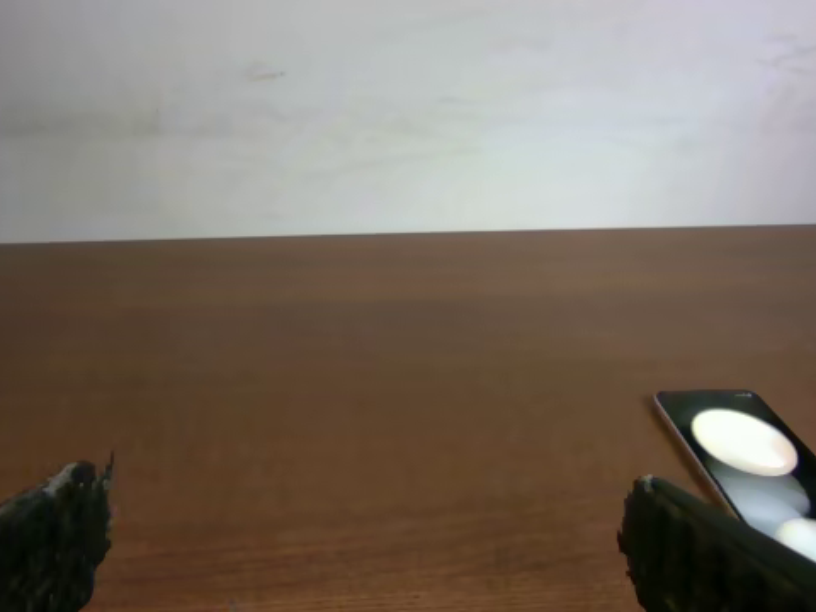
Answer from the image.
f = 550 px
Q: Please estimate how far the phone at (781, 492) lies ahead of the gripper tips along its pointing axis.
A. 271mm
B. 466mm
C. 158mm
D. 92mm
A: C
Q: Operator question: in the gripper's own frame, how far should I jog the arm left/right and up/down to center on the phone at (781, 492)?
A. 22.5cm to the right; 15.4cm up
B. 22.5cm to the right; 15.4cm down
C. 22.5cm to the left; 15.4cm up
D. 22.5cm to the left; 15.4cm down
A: B
